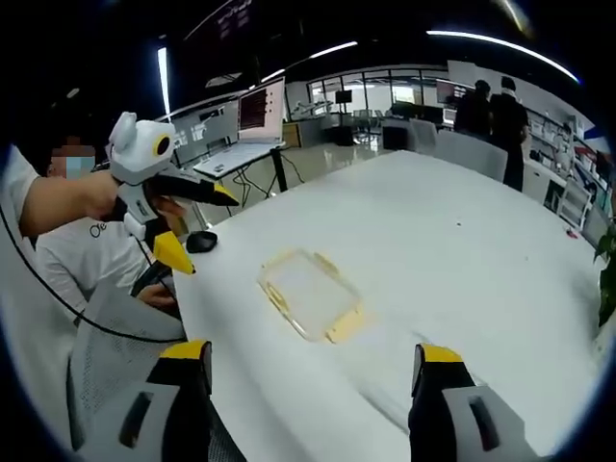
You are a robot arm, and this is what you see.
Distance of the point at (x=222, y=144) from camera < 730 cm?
yep
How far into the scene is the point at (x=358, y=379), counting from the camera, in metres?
0.196 m
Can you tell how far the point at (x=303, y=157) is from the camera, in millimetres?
3797 mm
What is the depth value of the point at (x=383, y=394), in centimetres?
17.4 cm
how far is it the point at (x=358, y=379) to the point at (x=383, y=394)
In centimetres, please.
3.7 cm
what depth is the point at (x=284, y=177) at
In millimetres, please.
882 mm
